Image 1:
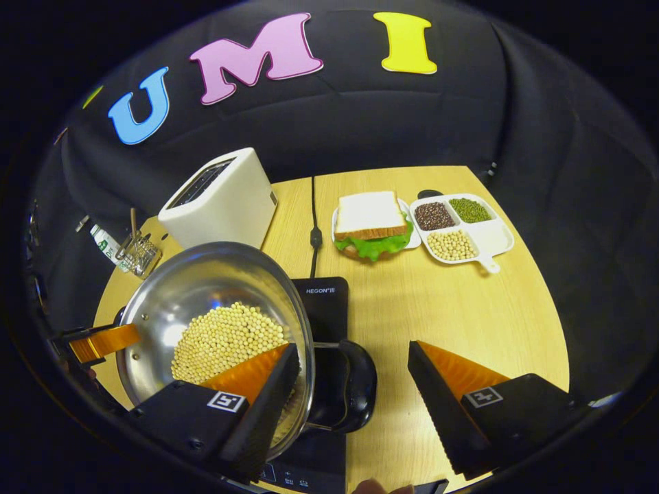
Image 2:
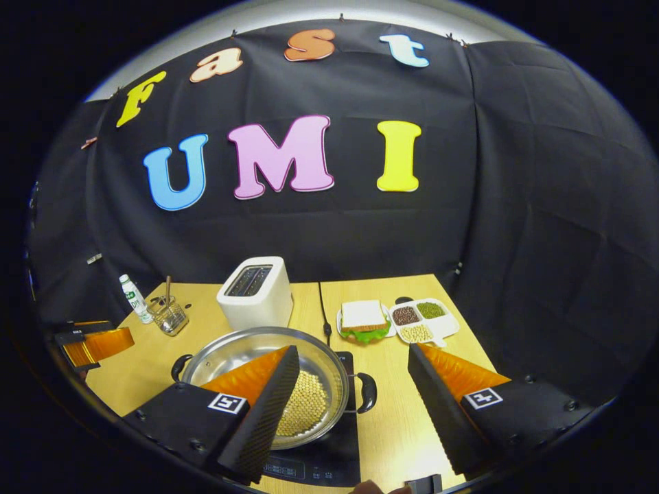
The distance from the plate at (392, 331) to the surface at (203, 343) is 51.6 centimetres.
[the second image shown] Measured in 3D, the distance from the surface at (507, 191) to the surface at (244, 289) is 97.8 centimetres.
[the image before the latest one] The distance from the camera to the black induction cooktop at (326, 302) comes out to 23.8 centimetres.
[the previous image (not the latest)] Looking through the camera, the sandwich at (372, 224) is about 29.8 centimetres away.
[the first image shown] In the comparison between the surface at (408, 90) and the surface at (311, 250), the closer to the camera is the surface at (311, 250).
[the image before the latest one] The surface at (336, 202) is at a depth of 44.1 centimetres.
